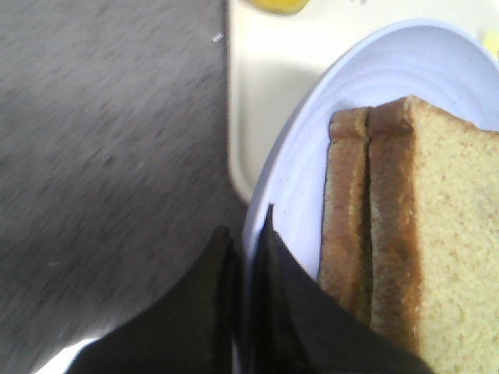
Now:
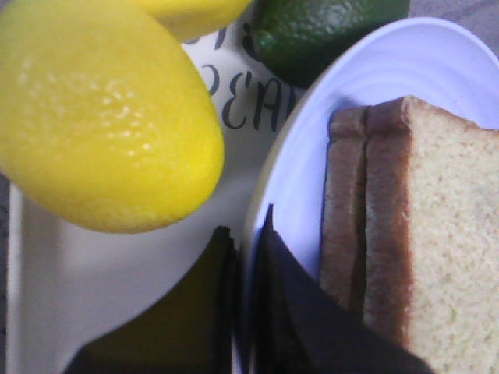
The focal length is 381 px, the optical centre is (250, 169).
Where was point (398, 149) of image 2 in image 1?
moved
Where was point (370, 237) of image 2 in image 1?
moved
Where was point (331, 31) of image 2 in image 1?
out of view
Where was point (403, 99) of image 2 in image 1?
moved
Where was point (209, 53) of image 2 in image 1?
out of view
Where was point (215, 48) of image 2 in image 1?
out of view
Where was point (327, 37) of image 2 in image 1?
out of view
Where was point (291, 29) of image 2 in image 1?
out of view
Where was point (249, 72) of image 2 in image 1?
out of view
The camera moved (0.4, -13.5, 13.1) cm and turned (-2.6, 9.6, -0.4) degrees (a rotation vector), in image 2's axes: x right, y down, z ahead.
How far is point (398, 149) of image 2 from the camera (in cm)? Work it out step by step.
Same point in image 1: it moved, so can't triangulate
Depth ≈ 15.0 cm
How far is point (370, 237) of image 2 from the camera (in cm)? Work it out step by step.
Same point in image 1: it moved, so can't triangulate
Depth ≈ 15.3 cm
